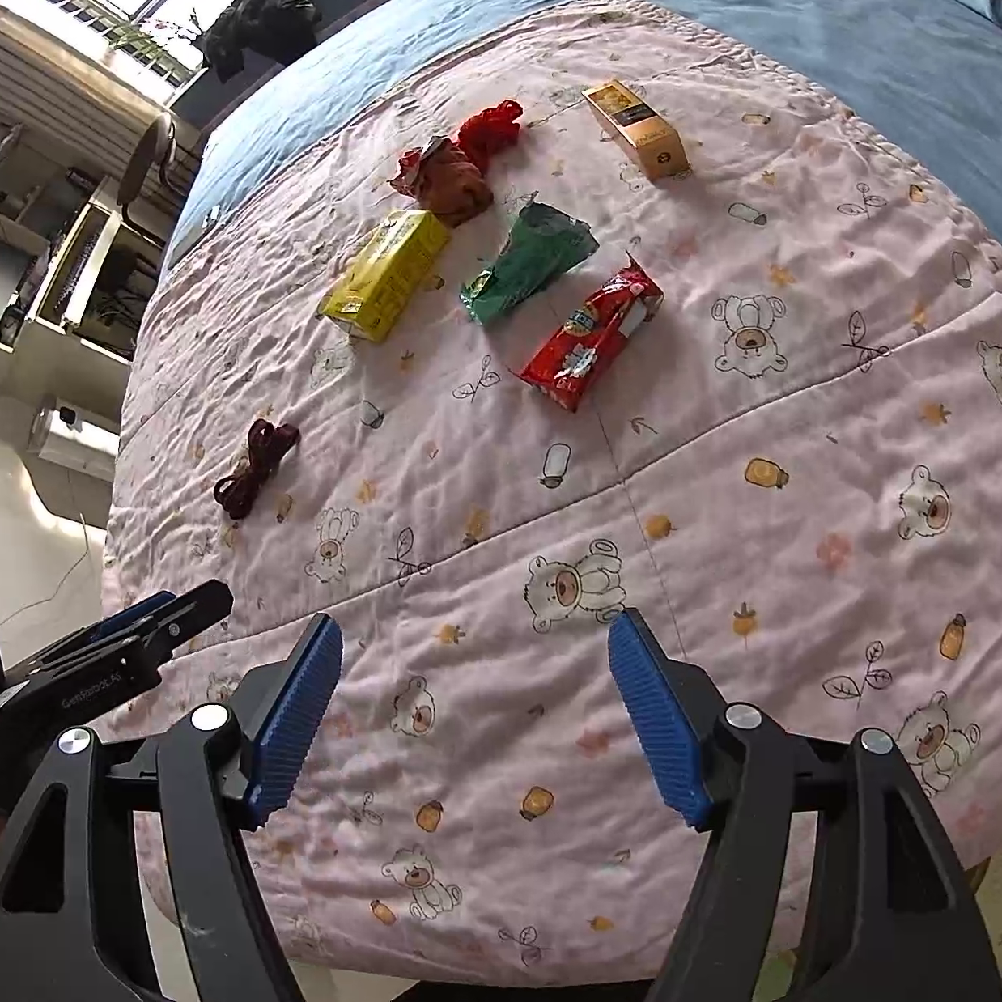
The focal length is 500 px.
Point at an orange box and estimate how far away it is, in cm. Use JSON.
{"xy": [629, 119], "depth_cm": 28.5}
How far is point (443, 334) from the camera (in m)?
0.365
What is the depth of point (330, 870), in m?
0.284
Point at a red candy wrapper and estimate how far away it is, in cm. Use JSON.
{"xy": [584, 346], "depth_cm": 28.3}
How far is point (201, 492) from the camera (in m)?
0.468
